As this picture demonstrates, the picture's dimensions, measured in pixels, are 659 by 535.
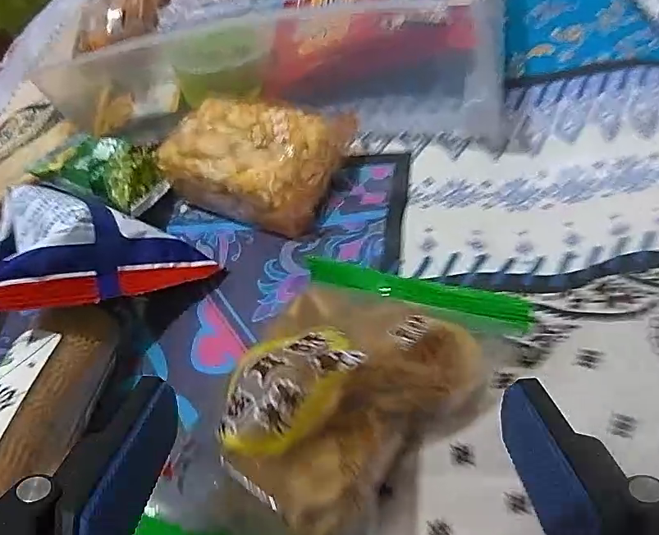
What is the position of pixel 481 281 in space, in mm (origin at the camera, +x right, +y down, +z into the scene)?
(50, 5, 163)

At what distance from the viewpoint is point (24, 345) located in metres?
0.149

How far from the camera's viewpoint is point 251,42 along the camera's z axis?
0.620 ft

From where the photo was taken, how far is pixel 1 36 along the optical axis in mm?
1008

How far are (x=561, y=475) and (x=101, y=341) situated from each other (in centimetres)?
15.4

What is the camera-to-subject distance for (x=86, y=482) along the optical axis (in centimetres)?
7.3

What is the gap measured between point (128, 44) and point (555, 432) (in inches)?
8.90

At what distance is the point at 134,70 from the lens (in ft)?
0.717

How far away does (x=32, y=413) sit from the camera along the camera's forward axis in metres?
0.129

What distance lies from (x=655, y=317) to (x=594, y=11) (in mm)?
197

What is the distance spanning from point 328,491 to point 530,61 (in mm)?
210

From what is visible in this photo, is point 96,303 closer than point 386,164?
Yes

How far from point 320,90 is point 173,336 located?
0.118 m

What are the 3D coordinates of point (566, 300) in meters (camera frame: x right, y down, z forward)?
(0.075, 0.011, 0.148)

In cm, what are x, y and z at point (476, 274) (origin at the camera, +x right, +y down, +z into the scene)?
(4.9, 0.2, 16.5)

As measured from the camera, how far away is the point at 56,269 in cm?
15.5

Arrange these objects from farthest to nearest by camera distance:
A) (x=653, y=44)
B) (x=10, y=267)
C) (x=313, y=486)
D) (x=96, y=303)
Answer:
(x=653, y=44), (x=96, y=303), (x=10, y=267), (x=313, y=486)

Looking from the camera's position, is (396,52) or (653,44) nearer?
(396,52)

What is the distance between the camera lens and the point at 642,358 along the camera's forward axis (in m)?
0.123

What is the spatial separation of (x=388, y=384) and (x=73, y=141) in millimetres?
210

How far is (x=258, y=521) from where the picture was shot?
0.446 feet

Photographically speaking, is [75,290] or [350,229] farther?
[350,229]

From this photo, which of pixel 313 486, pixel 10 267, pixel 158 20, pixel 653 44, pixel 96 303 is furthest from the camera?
pixel 158 20
